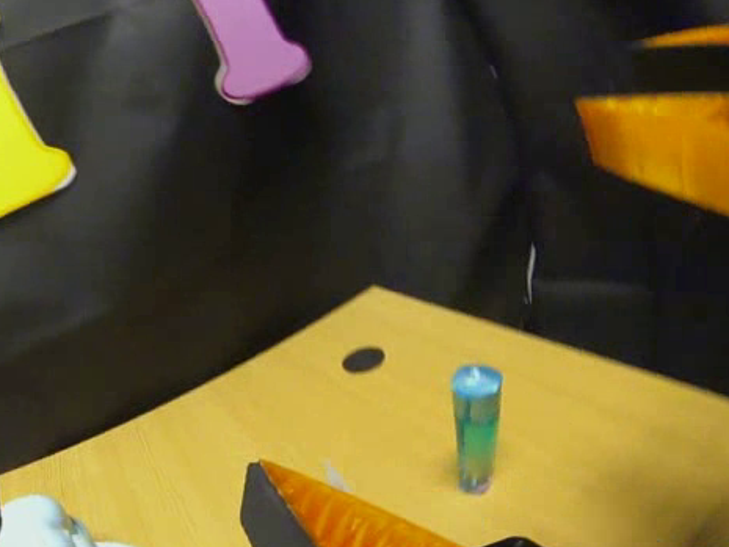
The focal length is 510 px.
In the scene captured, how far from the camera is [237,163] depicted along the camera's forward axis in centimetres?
68.1

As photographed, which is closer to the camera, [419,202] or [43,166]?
[43,166]

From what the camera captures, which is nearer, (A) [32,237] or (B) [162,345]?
(A) [32,237]

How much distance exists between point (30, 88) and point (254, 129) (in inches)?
12.26

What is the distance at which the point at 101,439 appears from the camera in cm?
48.9

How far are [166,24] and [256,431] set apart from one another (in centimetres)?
58.9

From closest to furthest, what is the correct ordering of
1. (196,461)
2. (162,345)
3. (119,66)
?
(196,461)
(119,66)
(162,345)

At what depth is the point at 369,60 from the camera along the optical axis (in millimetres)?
711

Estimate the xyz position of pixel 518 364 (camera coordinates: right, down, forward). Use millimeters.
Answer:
(164, 98, 491)

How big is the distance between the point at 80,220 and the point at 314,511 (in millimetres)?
568

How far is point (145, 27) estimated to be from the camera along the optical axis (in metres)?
0.549

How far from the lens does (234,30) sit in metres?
0.633

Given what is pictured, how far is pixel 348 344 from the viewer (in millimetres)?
593

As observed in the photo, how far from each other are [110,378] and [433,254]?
0.516 meters

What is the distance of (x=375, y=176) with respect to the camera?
2.497ft

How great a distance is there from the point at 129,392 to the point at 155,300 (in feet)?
0.533

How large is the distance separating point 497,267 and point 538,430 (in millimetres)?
430

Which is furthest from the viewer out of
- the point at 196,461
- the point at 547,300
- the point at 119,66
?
the point at 547,300

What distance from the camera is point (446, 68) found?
71.3cm

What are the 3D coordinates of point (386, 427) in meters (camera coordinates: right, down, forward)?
(0.030, 0.156, 0.449)

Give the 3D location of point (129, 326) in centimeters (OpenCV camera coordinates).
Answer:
(-31.4, 8.5, 62.0)

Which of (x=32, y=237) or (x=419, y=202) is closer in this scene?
(x=32, y=237)

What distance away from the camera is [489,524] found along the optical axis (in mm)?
325
